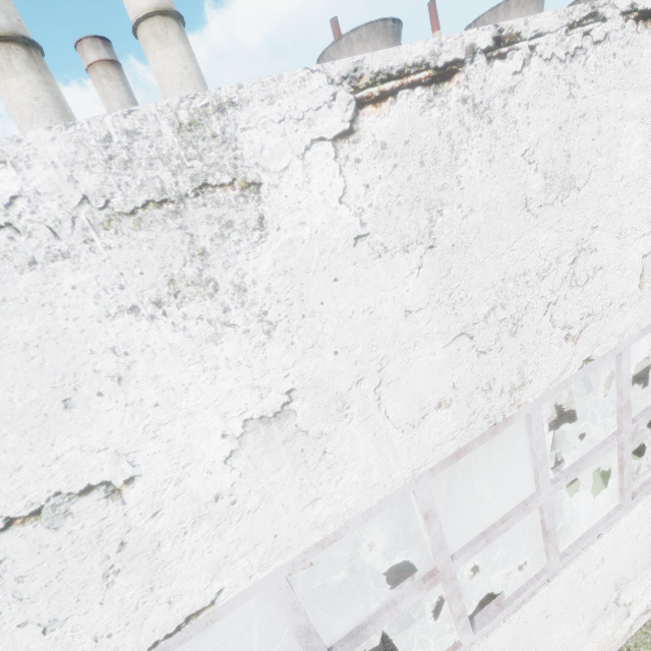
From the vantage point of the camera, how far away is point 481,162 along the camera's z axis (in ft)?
7.16

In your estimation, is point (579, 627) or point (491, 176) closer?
point (491, 176)

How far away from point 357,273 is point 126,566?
218cm

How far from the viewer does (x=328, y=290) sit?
1.97 metres

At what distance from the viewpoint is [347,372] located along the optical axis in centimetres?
214

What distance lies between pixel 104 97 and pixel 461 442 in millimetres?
73477

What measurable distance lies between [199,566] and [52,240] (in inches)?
79.8

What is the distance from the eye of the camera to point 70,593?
5.89 feet

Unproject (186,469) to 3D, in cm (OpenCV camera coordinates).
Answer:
(-80, 83, 189)

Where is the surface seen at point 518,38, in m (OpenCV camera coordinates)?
(1.23, -1.84, 2.08)

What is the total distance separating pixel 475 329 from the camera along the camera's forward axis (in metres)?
2.48

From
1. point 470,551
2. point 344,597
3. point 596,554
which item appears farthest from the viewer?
point 344,597

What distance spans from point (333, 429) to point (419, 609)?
20.4ft

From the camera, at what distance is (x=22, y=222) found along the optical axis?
1.40m

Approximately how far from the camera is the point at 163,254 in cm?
161

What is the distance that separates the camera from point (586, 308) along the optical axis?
9.55ft

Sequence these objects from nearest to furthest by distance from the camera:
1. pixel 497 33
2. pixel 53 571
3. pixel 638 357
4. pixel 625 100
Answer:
pixel 53 571, pixel 497 33, pixel 625 100, pixel 638 357

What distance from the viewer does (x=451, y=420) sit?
8.49 ft

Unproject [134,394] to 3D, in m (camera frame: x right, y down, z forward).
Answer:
(-1.00, 0.36, 1.70)

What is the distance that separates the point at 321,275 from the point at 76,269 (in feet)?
3.96

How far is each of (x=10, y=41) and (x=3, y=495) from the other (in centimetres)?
2247

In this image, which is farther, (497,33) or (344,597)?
(344,597)

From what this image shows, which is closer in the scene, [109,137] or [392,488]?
[109,137]
